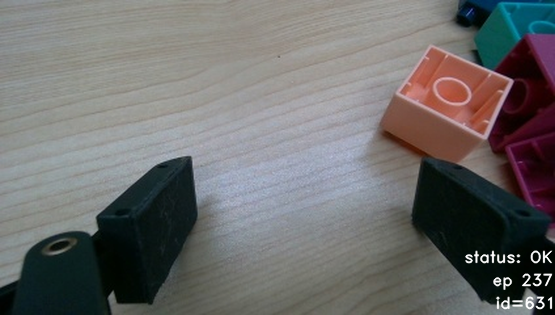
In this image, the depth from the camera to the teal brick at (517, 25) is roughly 0.126 m.
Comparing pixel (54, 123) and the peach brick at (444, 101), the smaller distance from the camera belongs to the peach brick at (444, 101).
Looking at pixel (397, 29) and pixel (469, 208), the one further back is pixel (397, 29).
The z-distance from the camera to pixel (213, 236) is 0.099 m.
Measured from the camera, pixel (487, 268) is 0.062 m away.
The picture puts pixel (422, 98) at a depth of 0.111 m.
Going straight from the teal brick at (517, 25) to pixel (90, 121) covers 0.193 m.
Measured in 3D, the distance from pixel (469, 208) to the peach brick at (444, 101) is 0.046 m.
